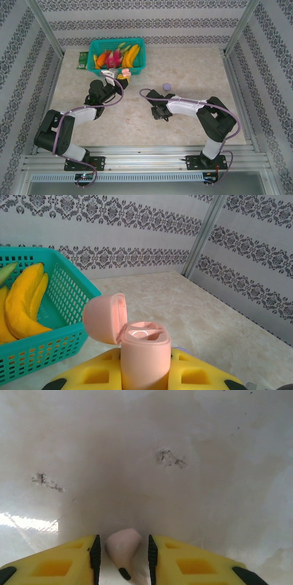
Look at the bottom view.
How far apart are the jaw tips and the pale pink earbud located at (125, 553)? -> 3 mm
